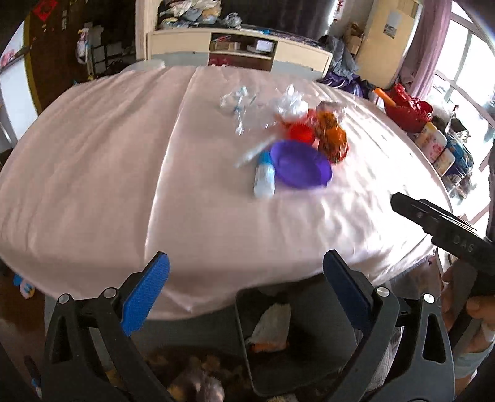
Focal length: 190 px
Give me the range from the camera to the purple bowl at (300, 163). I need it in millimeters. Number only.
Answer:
222
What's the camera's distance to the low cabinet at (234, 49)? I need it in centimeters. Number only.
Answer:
118.8
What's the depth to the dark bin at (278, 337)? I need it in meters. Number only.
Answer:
0.379
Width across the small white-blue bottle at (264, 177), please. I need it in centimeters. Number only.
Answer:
1.9
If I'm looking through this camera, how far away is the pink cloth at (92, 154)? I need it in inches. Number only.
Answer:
6.9
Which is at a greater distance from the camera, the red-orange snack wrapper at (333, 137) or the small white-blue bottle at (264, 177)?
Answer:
red-orange snack wrapper
